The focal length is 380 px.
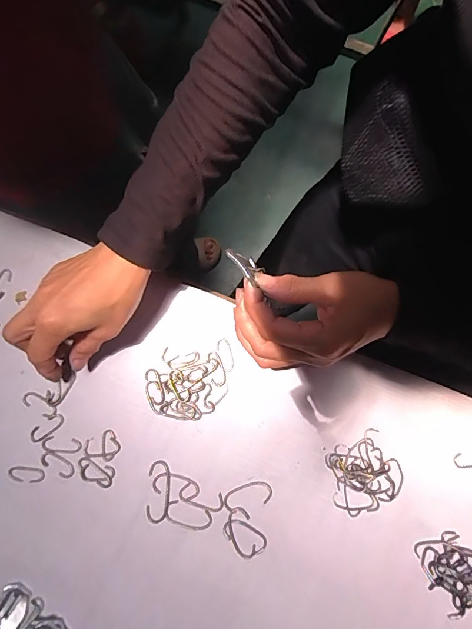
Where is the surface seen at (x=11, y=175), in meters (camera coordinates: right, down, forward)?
(-0.239, -0.153, 0.429)

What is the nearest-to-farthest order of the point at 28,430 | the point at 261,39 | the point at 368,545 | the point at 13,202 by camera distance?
the point at 261,39
the point at 368,545
the point at 28,430
the point at 13,202

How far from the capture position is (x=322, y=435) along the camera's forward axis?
13.52 inches

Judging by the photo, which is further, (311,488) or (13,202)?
(13,202)

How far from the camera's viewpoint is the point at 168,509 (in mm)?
350

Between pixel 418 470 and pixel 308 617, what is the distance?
14.7cm

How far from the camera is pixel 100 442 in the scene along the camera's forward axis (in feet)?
1.191

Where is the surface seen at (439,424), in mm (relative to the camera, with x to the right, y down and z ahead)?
(178, 94, 328)

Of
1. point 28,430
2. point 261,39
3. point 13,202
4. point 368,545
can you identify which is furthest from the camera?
point 13,202

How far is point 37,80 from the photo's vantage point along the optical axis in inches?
14.30

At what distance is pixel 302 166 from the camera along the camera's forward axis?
1.160 m

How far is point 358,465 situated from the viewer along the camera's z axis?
0.337 meters

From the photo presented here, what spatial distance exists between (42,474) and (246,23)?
15.60 inches

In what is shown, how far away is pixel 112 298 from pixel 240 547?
23.1 centimetres

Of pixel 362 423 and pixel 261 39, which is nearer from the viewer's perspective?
pixel 261 39

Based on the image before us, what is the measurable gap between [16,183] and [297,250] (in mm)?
341

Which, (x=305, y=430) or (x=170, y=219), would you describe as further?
(x=305, y=430)

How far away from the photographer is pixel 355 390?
0.342 m

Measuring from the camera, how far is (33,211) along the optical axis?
18.83 inches

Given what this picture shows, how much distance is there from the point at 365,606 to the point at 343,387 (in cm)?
17.4

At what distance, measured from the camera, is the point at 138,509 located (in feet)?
1.157

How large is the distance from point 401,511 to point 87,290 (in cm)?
31.1

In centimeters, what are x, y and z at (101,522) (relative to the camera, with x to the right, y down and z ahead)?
(-11.0, 17.2, 35.4)
